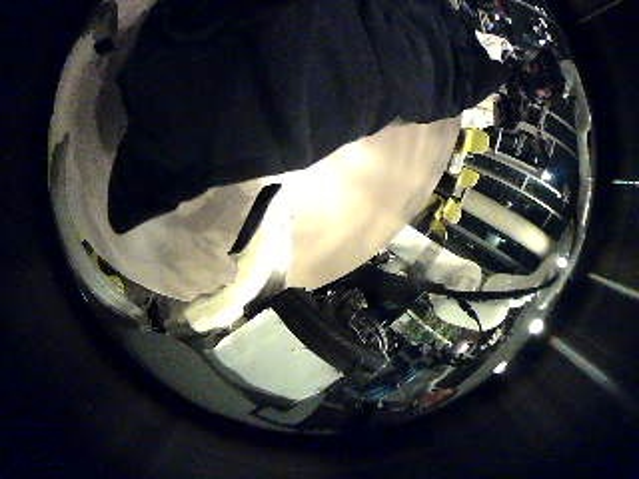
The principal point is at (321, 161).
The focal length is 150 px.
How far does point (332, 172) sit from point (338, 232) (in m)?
0.09

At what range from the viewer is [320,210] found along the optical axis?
0.15 meters

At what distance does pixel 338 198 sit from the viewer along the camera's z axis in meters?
0.16

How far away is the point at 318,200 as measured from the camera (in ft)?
0.47

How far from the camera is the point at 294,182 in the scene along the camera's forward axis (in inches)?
4.81

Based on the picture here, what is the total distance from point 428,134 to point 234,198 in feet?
0.94

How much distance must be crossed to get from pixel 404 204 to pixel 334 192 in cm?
18.4

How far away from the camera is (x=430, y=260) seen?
28.6 centimetres

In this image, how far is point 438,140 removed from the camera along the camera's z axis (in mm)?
259

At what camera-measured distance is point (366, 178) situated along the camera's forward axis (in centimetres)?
17.0

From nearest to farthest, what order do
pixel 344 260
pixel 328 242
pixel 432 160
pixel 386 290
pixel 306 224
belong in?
pixel 306 224 < pixel 328 242 < pixel 344 260 < pixel 432 160 < pixel 386 290

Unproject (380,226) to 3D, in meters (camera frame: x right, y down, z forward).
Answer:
(0.099, 0.110, 0.233)

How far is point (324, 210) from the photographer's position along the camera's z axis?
0.496 feet

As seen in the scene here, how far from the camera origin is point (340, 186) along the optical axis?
0.497 ft

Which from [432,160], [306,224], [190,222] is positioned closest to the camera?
[190,222]

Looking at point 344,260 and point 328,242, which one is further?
point 344,260

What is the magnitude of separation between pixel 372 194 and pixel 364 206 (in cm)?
1.9

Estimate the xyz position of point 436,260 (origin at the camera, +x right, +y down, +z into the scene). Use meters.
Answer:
(0.291, 0.252, 0.276)

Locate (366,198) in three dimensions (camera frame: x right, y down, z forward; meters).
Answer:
(0.056, 0.046, 0.182)

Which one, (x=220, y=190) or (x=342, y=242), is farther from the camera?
(x=342, y=242)

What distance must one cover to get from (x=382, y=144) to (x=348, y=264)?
0.21 metres

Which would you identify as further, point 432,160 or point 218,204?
point 432,160

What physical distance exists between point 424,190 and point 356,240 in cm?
20.7
